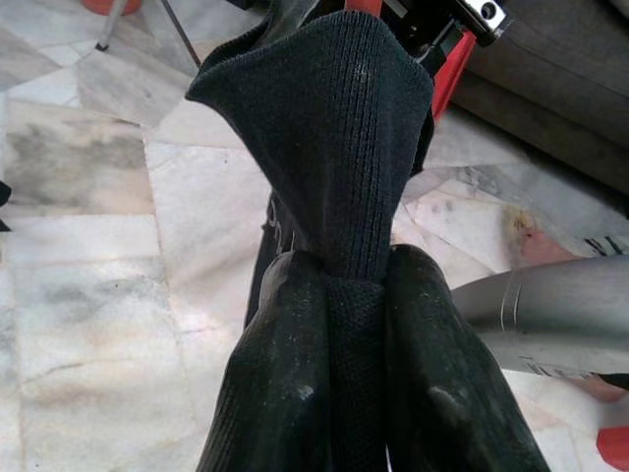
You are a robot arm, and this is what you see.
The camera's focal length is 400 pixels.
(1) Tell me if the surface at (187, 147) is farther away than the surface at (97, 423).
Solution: Yes
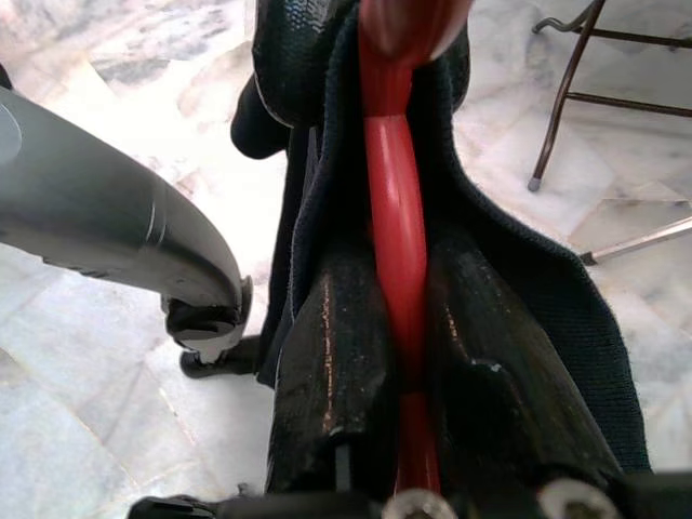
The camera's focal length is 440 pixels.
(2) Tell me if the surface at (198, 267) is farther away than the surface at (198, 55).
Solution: No
